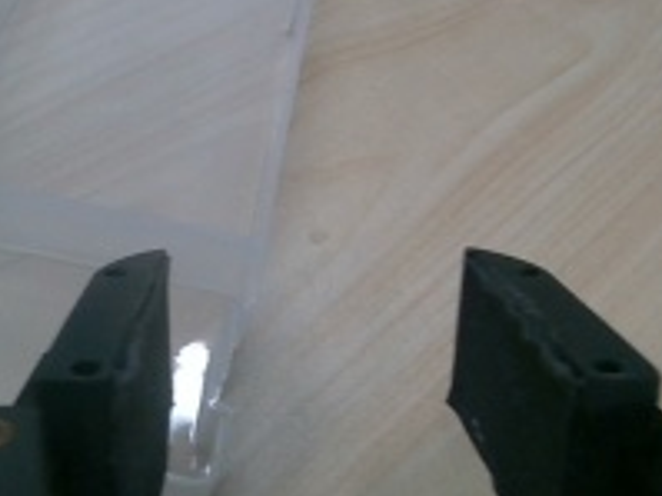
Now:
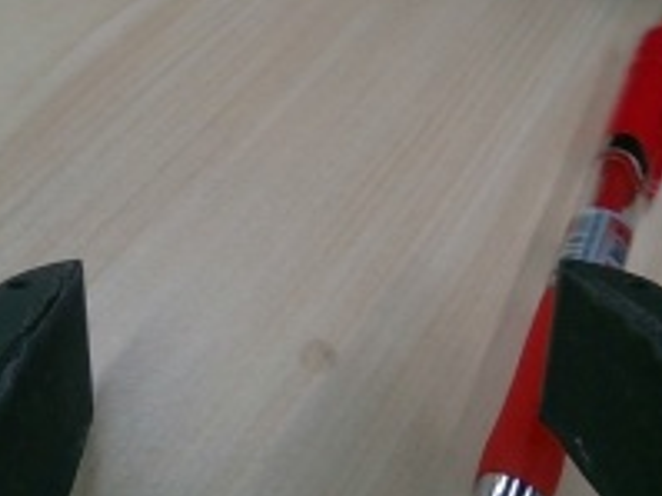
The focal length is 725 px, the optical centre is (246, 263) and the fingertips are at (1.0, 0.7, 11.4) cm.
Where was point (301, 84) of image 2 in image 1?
out of view
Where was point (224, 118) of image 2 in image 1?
[615, 228]
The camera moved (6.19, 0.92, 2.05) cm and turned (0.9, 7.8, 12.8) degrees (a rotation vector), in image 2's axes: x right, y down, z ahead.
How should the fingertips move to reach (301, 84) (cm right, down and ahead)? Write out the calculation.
Same point in image 1: out of view, so can't triangulate
Depth: about 16.0 cm
Right of the camera = (x - centre x) * depth / focal length = (301 - 246) * 16.0 / 725 = 1.2 cm
Down from the camera = (y - centre y) * depth / focal length = (84 - 263) * 16.0 / 725 = -4.0 cm
From the fingertips = (right, down, depth) - fingertips = (1.2, -4.0, 16.0) - (1.0, 0.7, 11.4) = (0.2, -4.7, 4.6) cm
Is that point where the fingertips would close? no
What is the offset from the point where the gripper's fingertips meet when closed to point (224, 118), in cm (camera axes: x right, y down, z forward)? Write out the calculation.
Same point in image 1: (615, 228)
Lens distortion: small
With the camera's turn undone = (615, 228) rotated by (-0.9, -7.8, -12.8) degrees = (484, 175)
Disparity in x = 484 - 224 = 260 px
Pixels from centre = 484 - 246 = 238 px
Depth = (focal length * move right - pixels from centre * move ahead) / disparity = (725 * 6.19 - 238 * 2.05) / 260 = (4487.75 - 487.9) / 260 = 3999.85 / 260 = 15.4 cm
Right of the camera = (x - centre x) * depth / focal length = (224 - 246) * 15.4 / 725 = -0.5 cm
Down from the camera = (y - centre y) * depth / focal length = (118 - 263) * 15.4 / 725 = -3.1 cm
From the fingertips = (right, down, depth) - fingertips = (-0.5, -3.1, 15.4) - (1.0, 0.7, 11.4) = (-1.5, -3.8, 4.0) cm
Is that point where the fingertips would close? no
